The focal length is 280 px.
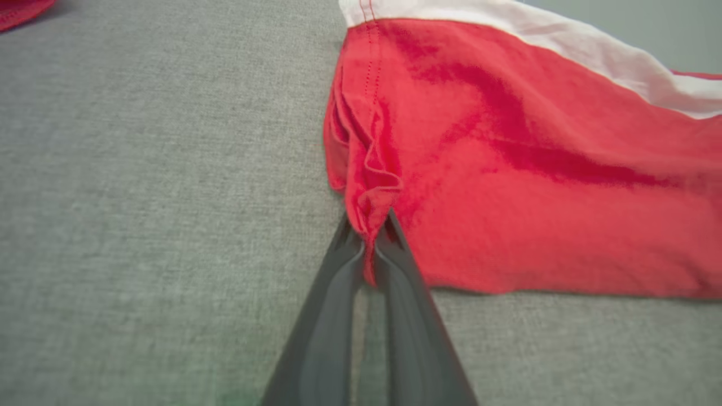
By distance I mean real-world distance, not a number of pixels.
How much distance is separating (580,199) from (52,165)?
0.699 feet

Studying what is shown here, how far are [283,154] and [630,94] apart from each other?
20.5 centimetres

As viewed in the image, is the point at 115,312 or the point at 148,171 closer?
the point at 115,312

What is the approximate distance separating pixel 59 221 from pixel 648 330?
0.215m

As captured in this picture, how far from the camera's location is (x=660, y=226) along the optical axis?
0.116 metres

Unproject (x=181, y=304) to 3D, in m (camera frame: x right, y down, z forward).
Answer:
(-0.053, 0.033, 0.081)

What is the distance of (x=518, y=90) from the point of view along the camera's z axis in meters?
0.135

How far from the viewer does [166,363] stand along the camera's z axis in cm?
7.3

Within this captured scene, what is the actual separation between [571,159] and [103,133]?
0.203 meters

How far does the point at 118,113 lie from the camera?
0.371 feet

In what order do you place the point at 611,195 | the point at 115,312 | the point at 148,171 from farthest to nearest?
1. the point at 611,195
2. the point at 148,171
3. the point at 115,312

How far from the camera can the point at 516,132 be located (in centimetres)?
13.2

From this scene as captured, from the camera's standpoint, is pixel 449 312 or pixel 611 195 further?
pixel 611 195

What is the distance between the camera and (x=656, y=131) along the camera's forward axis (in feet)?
0.483

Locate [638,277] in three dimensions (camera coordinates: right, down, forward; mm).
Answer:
(115, 34, 108)

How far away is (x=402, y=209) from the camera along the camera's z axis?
0.105 meters

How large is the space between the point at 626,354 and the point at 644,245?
0.152ft

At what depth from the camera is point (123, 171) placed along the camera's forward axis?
0.099 meters

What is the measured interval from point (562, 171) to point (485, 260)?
6.5cm

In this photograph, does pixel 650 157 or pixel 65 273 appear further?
pixel 650 157

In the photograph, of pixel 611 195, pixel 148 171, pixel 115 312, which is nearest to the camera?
pixel 115 312

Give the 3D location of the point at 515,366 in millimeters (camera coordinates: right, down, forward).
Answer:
(50, 56, 87)

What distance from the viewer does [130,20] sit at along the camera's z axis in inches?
5.97
